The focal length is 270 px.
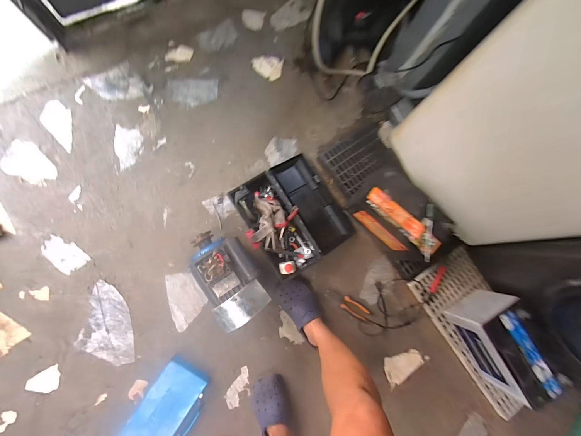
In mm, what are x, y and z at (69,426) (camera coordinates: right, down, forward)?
(-760, 718, 912)

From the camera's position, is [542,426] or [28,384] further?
[542,426]

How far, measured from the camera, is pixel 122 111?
3.355 feet

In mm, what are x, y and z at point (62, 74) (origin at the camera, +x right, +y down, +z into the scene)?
(-880, -551, 1022)

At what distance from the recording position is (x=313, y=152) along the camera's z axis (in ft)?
3.586

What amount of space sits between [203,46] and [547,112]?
114.2cm

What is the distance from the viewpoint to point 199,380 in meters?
0.926

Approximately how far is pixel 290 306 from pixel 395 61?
1.050 meters

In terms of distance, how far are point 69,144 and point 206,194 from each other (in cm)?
53.1

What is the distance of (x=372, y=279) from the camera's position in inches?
41.01

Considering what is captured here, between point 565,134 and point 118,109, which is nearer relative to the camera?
point 565,134

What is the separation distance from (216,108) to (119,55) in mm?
418

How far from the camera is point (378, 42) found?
105.2 cm

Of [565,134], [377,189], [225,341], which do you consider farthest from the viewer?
[225,341]

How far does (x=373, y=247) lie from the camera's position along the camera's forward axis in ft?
3.397

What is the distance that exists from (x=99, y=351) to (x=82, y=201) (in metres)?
0.539

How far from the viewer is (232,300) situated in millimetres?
830

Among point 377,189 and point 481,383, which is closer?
point 377,189

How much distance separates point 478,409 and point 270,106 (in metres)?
1.439

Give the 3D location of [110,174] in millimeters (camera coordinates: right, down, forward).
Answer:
(-672, -163, 992)

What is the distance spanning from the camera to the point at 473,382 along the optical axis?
1018 millimetres

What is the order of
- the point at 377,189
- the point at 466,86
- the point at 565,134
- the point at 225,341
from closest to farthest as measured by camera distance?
the point at 565,134
the point at 466,86
the point at 377,189
the point at 225,341

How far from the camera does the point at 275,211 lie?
0.921m
